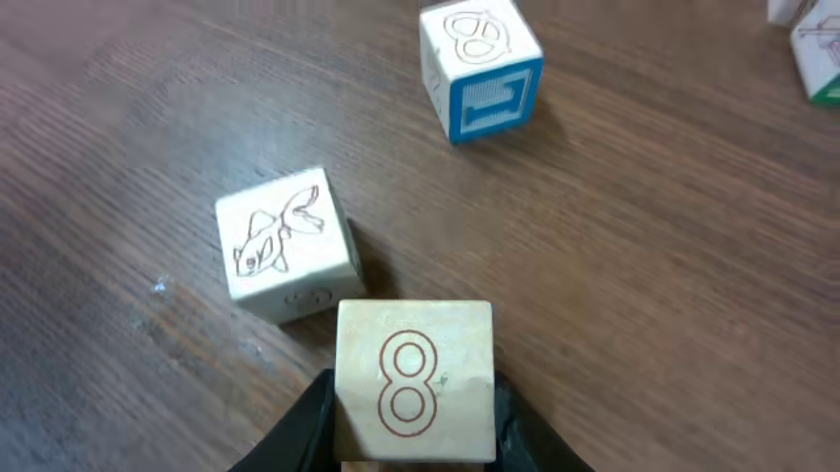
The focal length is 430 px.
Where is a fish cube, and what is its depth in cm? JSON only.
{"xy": [286, 243], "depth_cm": 10.6}
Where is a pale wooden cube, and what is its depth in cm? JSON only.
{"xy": [416, 382], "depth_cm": 8.0}
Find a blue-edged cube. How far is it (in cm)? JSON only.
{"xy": [482, 68], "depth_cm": 12.2}
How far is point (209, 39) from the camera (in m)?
0.179
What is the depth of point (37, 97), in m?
0.172
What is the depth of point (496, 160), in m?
0.146
